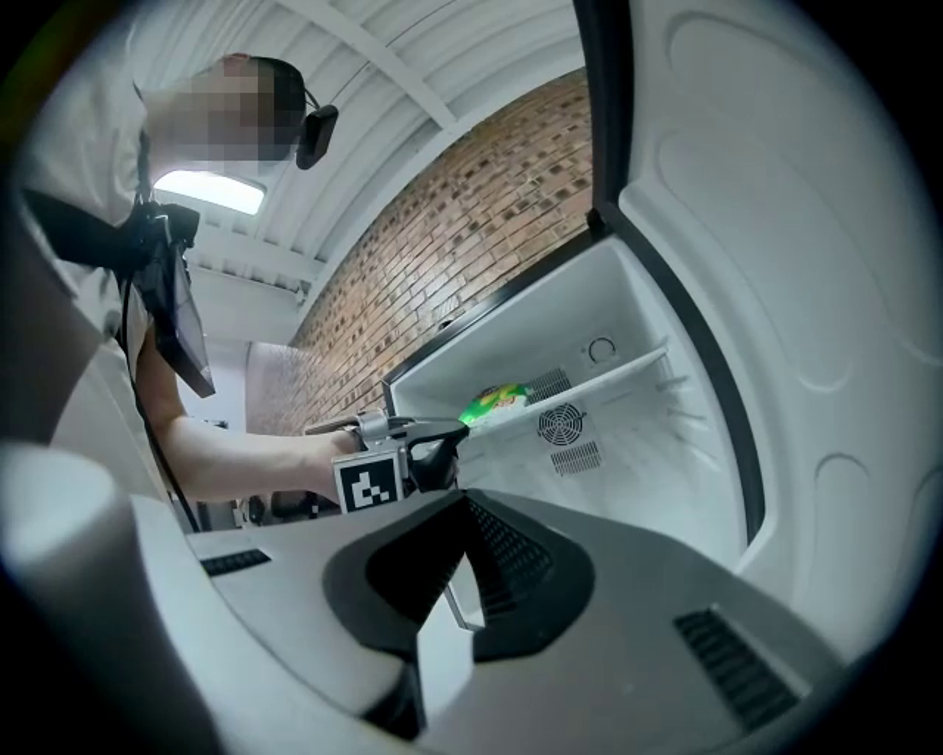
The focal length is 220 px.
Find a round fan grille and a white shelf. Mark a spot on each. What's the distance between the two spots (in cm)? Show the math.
Round fan grille: pixel (560, 423), depth ≈ 38.2 cm
White shelf: pixel (606, 381), depth ≈ 22.1 cm
Offset across the image ≈ 8.4 cm
Depth offset = 38.2 - 22.1 = 16.1 cm
Distance = sqrt(offset across the image^2 + depth offset^2) = sqrt(8.4^2 + 16.1^2) = 18.2 cm
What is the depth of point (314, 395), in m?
1.359
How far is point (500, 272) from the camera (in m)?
0.657
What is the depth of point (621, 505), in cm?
31.2
